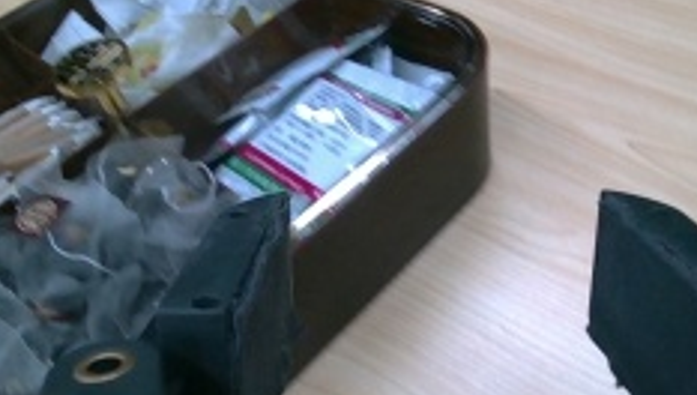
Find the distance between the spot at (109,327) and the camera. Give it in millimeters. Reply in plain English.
Seen from the camera, the spot at (109,327) lies at a depth of 226 millimeters.
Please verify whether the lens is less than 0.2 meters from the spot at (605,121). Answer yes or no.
No.
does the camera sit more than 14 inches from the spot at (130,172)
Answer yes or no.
No.
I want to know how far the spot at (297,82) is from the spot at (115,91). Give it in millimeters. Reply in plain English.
The spot at (297,82) and the spot at (115,91) are 80 millimeters apart.
